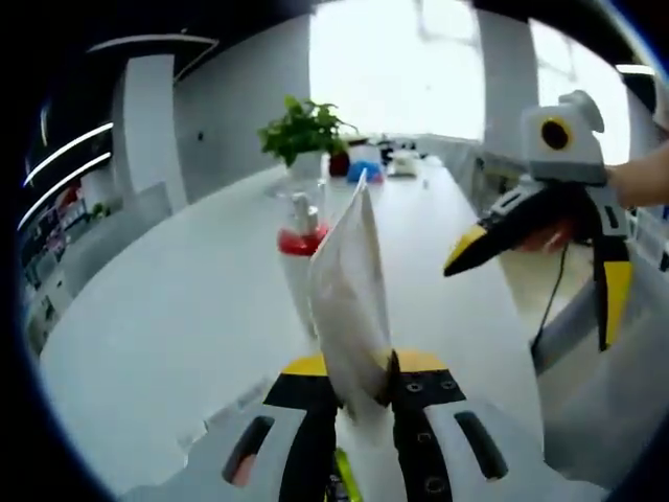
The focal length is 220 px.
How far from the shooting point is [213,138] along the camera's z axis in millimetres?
2034

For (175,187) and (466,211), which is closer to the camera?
(466,211)

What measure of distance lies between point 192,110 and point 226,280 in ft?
10.215

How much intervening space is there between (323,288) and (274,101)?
8.303 ft

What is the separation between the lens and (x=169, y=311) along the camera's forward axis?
0.865ft

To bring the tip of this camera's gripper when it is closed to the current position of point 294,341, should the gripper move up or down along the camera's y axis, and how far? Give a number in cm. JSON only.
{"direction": "down", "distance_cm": 4.5}

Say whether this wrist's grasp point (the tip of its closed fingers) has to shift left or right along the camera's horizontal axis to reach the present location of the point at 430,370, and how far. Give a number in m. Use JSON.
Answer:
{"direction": "right", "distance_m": 0.033}

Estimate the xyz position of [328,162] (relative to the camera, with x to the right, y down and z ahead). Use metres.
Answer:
(-0.118, -0.417, 0.914)

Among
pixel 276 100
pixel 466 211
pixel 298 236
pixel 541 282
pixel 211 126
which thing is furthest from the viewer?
pixel 211 126

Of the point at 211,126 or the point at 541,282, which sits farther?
the point at 211,126

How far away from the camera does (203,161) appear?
2.196 metres

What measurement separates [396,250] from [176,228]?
2.415 ft

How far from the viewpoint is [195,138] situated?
2.023m

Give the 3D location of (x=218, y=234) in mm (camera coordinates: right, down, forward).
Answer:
(-353, -58, 494)

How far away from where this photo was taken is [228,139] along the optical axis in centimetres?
204.8

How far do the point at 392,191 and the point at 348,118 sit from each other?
1.636 metres

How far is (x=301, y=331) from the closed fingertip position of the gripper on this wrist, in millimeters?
141

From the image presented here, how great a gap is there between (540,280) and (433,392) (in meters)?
1.957

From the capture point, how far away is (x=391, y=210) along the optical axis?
54.5cm

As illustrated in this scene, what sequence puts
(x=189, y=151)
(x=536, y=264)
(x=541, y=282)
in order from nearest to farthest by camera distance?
1. (x=541, y=282)
2. (x=536, y=264)
3. (x=189, y=151)

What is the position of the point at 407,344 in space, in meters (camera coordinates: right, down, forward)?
(0.056, 0.094, 0.222)

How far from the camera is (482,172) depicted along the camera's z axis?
171.9 cm

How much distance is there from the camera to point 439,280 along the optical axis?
0.307 meters

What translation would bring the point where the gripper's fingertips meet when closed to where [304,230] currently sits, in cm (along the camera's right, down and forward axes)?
(-3.4, -6.9, 3.0)

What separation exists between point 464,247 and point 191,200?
11.294ft

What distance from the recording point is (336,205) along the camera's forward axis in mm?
594

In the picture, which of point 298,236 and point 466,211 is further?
point 466,211
